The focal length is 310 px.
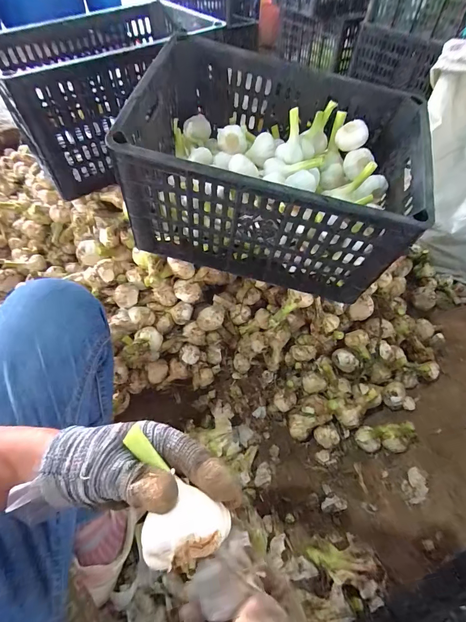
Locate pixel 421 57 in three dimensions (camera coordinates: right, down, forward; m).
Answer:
(0.546, -0.734, 0.912)

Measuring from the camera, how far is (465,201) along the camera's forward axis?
767 millimetres

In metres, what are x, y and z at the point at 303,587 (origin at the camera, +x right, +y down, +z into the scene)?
(0.119, 0.467, 0.534)

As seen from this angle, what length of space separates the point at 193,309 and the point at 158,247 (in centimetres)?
16.6

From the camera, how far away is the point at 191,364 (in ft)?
2.288

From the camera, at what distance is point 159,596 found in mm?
503

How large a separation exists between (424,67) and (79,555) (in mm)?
1382

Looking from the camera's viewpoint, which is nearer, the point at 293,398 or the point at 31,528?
the point at 31,528

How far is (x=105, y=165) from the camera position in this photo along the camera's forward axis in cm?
66.2

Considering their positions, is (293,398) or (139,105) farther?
(293,398)

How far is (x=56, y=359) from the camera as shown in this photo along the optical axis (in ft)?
1.248

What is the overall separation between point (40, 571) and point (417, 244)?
3.300 feet

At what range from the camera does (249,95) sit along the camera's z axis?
552mm

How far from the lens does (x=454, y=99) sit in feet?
2.374

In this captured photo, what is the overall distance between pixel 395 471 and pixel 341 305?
13.93 inches

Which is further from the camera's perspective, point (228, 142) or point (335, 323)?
point (335, 323)

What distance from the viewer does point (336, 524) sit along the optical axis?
1.913 ft

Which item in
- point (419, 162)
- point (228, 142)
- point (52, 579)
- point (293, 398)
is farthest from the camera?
point (293, 398)

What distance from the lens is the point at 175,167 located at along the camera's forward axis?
404 mm

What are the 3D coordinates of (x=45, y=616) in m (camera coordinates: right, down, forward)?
(-0.170, 0.276, 0.285)

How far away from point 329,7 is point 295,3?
12.5cm

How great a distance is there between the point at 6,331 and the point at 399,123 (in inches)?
25.84

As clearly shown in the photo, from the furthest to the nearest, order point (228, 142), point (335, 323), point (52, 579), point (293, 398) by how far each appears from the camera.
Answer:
point (293, 398)
point (335, 323)
point (228, 142)
point (52, 579)
